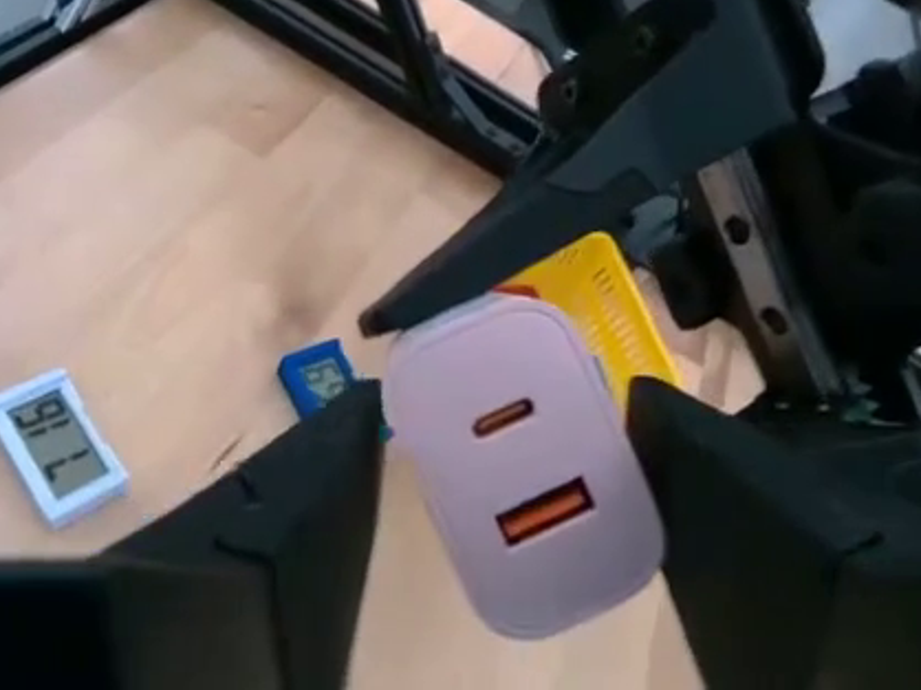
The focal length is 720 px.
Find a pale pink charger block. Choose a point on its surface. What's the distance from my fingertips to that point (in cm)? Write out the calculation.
Where the fingertips would meet: at (516, 410), depth ≈ 10.9 cm
Pale pink charger block: at (521, 475), depth ≈ 9.5 cm
Forward = object depth − fingertip depth = 9.5 − 10.9 = -1.4 cm
Right of the fingertips ≈ -0.1 cm
Down from the fingertips ≈ 0.6 cm
Straight-line distance = √(forward² + right² + down²) = √((-1.4)² + (-0.1)² + 0.6²) = 1.5 cm
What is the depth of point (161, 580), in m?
0.041
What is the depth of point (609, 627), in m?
0.369
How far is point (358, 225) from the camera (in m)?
0.463
